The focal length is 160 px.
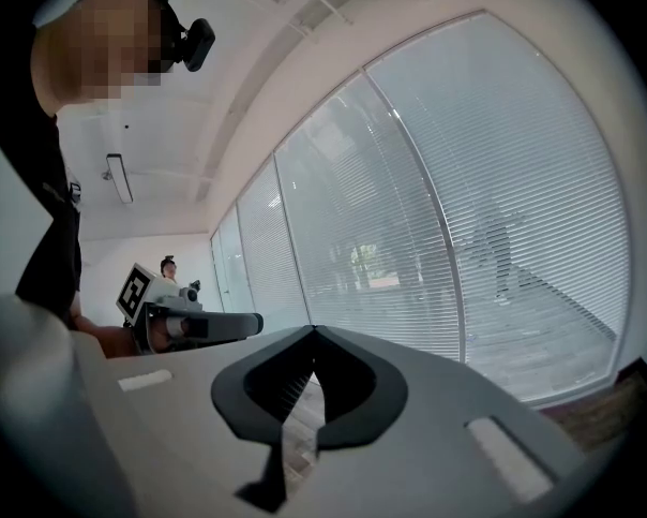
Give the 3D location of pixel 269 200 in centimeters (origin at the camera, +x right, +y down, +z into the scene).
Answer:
(-55.6, -60.4, 155.3)

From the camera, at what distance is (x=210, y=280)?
3.31 m

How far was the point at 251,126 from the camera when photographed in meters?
1.72

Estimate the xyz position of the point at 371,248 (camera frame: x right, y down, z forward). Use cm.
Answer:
(28.6, -6.3, 95.1)

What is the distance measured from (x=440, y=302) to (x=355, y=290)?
513 mm

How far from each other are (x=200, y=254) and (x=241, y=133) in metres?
2.84

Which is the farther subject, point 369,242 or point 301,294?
point 301,294

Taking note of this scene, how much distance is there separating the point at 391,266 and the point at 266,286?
1382mm

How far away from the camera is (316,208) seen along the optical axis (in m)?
1.18

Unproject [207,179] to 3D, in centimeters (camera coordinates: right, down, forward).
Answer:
(-252.0, -169.4, 281.7)

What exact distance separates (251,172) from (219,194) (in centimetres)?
149.1

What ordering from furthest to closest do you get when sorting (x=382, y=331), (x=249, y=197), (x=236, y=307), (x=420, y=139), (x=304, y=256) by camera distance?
1. (x=236, y=307)
2. (x=249, y=197)
3. (x=304, y=256)
4. (x=382, y=331)
5. (x=420, y=139)

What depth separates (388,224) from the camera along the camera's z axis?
867 mm

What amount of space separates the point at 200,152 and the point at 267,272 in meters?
2.77

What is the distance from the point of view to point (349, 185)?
0.98 m

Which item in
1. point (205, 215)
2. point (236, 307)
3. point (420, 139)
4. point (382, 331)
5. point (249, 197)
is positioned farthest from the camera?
point (205, 215)

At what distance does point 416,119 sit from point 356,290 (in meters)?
1.08

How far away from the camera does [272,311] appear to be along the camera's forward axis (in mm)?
1734

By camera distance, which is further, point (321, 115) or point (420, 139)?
point (321, 115)

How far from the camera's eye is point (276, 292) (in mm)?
1621

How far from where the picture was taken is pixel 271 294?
5.593 ft

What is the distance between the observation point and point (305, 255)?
1.30 meters

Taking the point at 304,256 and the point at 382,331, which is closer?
the point at 382,331
